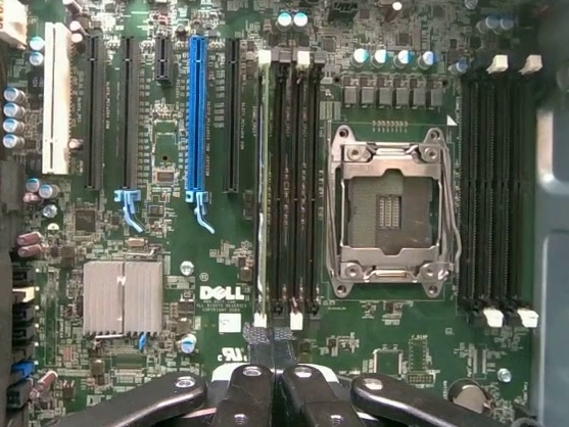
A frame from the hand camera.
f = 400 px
The heatsink: how wide?
[A] 2.6 cm
[B] 4.4 cm
Answer:
B
Estimate the true distance between the heatsink near [124, 298] and the socket near [393, 205].
[A] 16.9 cm
[B] 29.6 cm
[C] 9.7 cm
Answer:
A
If I'm looking through this camera, how far away is the socket?
[A] 45.2 cm
[B] 84.4 cm
[C] 24.2 cm
[D] 13.0 cm
Answer:
C
